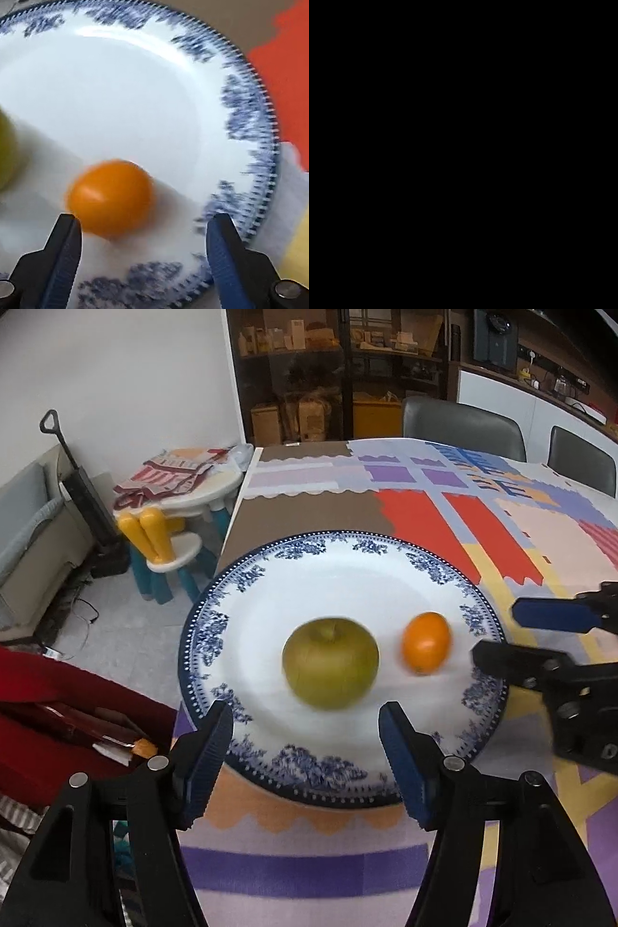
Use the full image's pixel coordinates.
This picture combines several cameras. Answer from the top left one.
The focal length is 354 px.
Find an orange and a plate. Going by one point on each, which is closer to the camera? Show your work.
Orange: pixel (111, 196), depth ≈ 13.7 cm
Plate: pixel (115, 76), depth ≈ 20.7 cm
Compare the depths: 13.7 < 20.7
Answer: orange
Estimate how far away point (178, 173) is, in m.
0.168
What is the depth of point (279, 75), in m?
0.206
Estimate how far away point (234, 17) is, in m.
0.242
